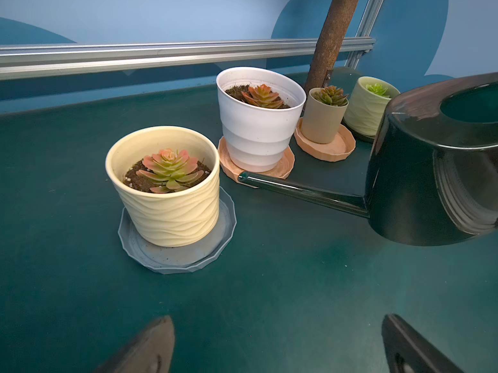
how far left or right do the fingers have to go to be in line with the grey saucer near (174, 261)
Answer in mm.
It comes to 122 mm left.
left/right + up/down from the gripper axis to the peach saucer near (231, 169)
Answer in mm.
It's 77 mm left and 40 mm down.
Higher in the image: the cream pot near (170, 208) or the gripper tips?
In the image, the cream pot near (170, 208) appears higher than the gripper tips.
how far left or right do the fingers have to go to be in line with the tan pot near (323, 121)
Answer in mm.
It comes to 88 mm right.
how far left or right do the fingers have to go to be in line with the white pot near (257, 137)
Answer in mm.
It comes to 30 mm left.
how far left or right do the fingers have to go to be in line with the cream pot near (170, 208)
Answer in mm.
It comes to 104 mm left.
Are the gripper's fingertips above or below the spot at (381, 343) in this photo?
The gripper's fingertips appear above the spot at (381, 343) in the photo.
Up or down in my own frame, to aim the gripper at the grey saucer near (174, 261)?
You'd move down.
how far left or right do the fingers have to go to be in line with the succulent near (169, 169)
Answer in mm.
It comes to 118 mm left.
